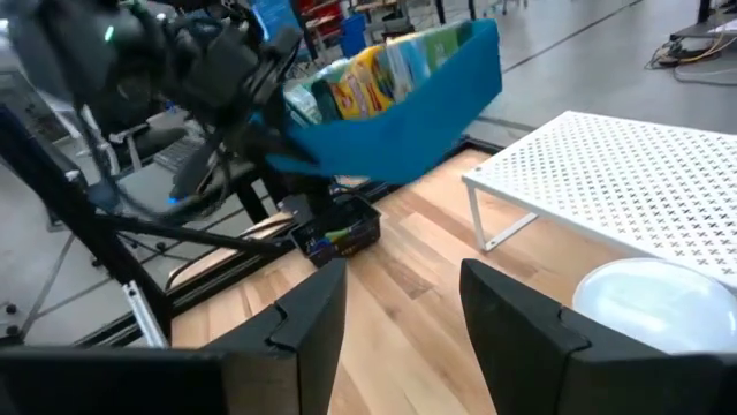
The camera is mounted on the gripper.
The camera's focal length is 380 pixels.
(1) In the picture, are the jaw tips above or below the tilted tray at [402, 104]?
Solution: Below
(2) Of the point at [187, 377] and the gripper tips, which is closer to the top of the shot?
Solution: The gripper tips
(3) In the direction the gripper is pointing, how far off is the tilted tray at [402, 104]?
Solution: 22.2 centimeters
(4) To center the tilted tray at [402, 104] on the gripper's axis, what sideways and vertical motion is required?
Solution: Right: 1.6 centimeters, up: 2.8 centimeters
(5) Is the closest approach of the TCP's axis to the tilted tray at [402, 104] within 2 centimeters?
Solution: No
